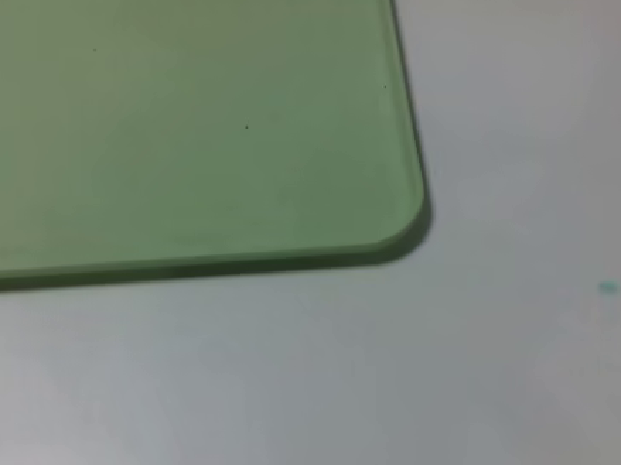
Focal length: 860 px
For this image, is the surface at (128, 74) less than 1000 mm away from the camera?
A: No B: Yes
B: Yes
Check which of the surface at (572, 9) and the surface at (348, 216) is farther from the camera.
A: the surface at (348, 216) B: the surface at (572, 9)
B: the surface at (572, 9)
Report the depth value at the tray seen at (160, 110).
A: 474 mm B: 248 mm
A: 474 mm
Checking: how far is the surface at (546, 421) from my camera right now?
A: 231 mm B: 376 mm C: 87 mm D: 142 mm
B: 376 mm
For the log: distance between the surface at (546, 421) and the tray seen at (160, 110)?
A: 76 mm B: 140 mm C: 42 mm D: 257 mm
D: 257 mm
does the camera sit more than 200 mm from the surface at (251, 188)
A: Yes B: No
A: Yes
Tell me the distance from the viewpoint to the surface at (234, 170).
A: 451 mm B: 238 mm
A: 451 mm
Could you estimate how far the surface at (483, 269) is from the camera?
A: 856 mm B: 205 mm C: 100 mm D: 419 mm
D: 419 mm
